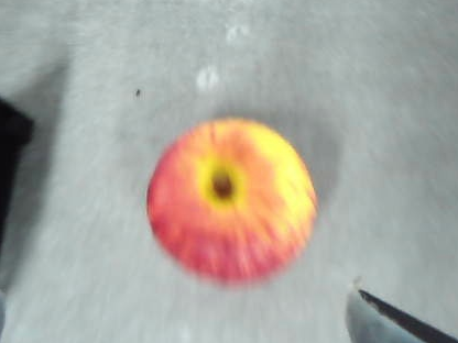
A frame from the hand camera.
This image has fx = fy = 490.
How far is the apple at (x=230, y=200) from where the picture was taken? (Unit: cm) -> 20.3 cm.
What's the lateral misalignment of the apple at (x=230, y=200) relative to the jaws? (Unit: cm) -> 2.0 cm to the right.
